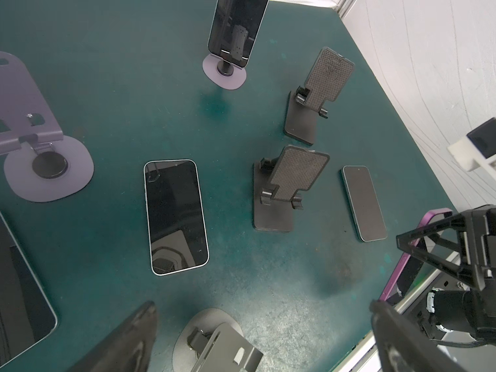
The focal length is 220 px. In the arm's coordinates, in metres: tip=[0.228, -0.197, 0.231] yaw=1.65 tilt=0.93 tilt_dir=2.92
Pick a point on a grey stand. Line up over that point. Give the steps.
Grey stand: at (215, 344)
Where the gripper would land: (196, 301)
Gap right in the image ≈ 0.008 m
Gap up in the image ≈ -0.030 m
Image right, in the arm's axes = (cos(yaw), sin(yaw)) = (cos(1.65), sin(1.65)) = (-0.079, 0.997)
Image up, in the arm's axes = (-sin(yaw), cos(yaw)) = (-0.997, -0.079)
Move = gap right × image right + gap up × image up = 0.008 × (-0.079, 0.997) + (-0.030) × (-0.997, -0.079) = (0.029, 0.010) m
Goal = tip + move = (0.228, -0.197) + (0.029, 0.010) = (0.257, -0.187) m
Distance to move = √(0.029² + 0.010²) = 0.031 m
Already lined up (within 0.02 m)? 0.031 ≥ 0.02, so no
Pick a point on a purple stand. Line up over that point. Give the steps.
Purple stand: at (20, 112)
Where the gripper would land: (196, 301)
Gap right in the image ≈ -0.193 m
Gap up in the image ≈ 0.161 m
Image right, in the arm's axes = (cos(yaw), sin(yaw)) = (cos(1.65), sin(1.65)) = (-0.079, 0.997)
Image up, in the arm's axes = (-sin(yaw), cos(yaw)) = (-0.997, -0.079)
Move = gap right × image right + gap up × image up = -0.193 × (-0.079, 0.997) + 0.161 × (-0.997, -0.079) = (-0.145, -0.205) m
Goal = tip + move = (0.228, -0.197) + (-0.145, -0.205) = (0.083, -0.402) m
Distance to move = √((-0.145)² + (-0.205)²) = 0.251 m
Already lined up (within 0.02 m)? 0.251 ≥ 0.02, so no
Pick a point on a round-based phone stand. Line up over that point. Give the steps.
Round-based phone stand: at (224, 73)
Where the gripper would land: (196, 301)
Gap right in the image ≈ 0.013 m
Gap up in the image ≈ 0.373 m
Image right, in the arm's axes = (cos(yaw), sin(yaw)) = (cos(1.65), sin(1.65)) = (-0.079, 0.997)
Image up, in the arm's axes = (-sin(yaw), cos(yaw)) = (-0.997, -0.079)
Move = gap right × image right + gap up × image up = 0.013 × (-0.079, 0.997) + 0.373 × (-0.997, -0.079) = (-0.373, -0.017) m
Goal = tip + move = (0.228, -0.197) + (-0.373, -0.017) = (-0.145, -0.214) m
Distance to move = √((-0.373)² + (-0.017)²) = 0.373 m
Already lined up (within 0.02 m)? 0.373 ≥ 0.02, so no
